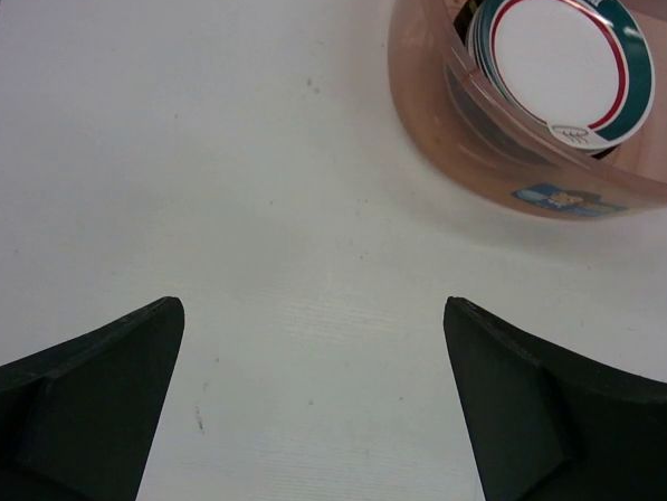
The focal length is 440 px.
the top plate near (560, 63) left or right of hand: right
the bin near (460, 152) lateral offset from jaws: right: 139 millimetres
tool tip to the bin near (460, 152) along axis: 280 millimetres
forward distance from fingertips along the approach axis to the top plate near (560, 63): 353 millimetres
